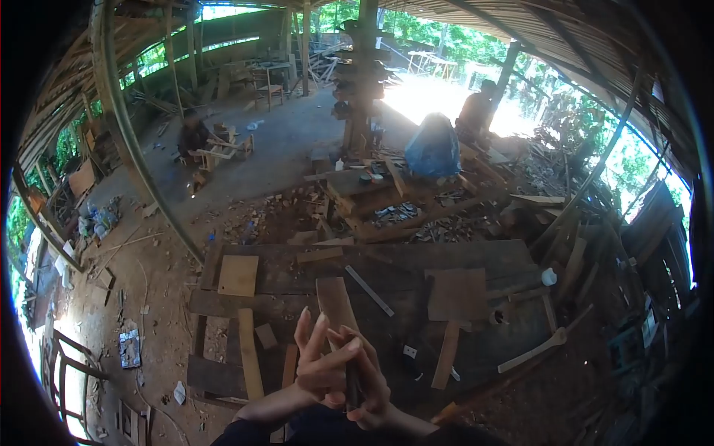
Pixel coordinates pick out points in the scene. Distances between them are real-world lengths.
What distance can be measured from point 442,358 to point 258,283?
2.979 feet

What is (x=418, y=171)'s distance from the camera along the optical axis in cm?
138.8

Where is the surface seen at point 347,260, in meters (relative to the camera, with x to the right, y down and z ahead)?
(-0.050, 0.147, 1.127)

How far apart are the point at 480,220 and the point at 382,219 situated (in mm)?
1214

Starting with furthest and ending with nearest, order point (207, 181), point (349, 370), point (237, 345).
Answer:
1. point (207, 181)
2. point (237, 345)
3. point (349, 370)

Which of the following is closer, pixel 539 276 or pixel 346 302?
pixel 346 302

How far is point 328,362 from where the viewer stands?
0.23 metres

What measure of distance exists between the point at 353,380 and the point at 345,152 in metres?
2.92

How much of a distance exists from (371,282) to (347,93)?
2307 millimetres

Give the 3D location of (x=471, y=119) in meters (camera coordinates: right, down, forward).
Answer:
(1.208, -1.179, 2.005)

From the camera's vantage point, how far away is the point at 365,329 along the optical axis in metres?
0.91

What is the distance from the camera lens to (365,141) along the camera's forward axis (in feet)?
8.65

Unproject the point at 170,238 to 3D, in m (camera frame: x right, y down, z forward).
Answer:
(-1.942, 0.077, 1.777)

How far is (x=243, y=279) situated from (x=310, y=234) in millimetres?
1102

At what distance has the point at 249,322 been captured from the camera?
835mm

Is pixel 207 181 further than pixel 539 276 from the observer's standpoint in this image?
Yes

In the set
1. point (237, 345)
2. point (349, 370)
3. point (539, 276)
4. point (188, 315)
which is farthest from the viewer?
point (188, 315)

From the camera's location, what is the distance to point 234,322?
0.81 meters

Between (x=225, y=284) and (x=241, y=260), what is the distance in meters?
0.15

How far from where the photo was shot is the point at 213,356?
122.6cm

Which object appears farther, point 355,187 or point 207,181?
point 207,181

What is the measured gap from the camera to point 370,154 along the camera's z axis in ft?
8.79

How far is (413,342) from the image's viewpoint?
2.962ft
